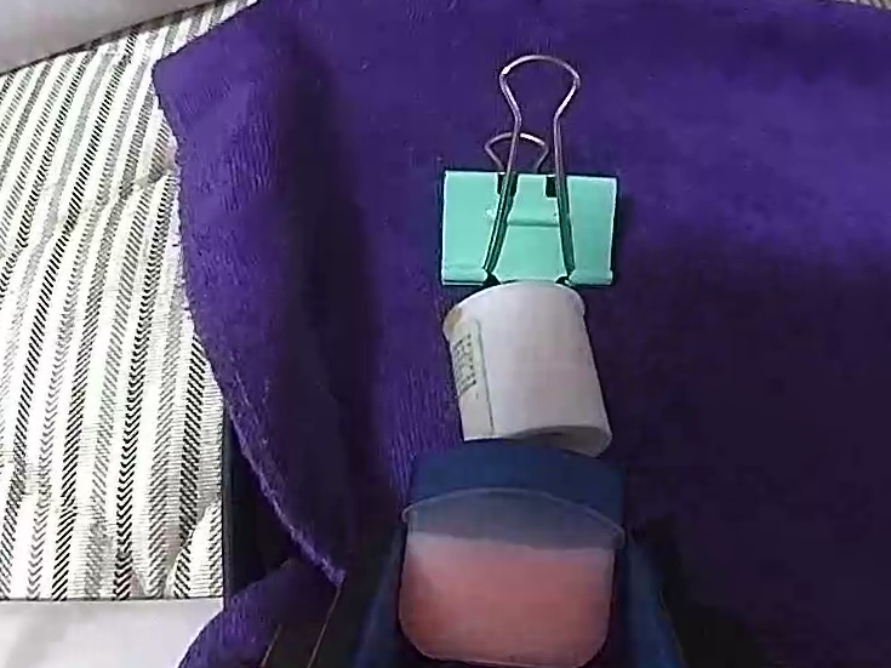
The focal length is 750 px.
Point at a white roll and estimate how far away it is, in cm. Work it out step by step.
Pixel: (524, 371)
Edge pixels: (454, 387), (594, 361)
Size in the image = sqrt((594 - 454)^2 + (387 - 361)^2) = 142 px
Physical size ≈ 2.8 cm
Depth = focal length * physical size / size in the image = 750 * 2.8 / 142 = 14.8 cm
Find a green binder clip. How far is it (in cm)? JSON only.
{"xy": [530, 226], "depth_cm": 17.5}
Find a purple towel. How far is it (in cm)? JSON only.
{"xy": [827, 365], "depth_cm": 18.0}
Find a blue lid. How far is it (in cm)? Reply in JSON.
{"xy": [515, 479], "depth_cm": 11.4}
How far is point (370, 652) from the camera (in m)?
0.09
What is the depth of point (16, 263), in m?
0.18
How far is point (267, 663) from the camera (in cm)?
8.6
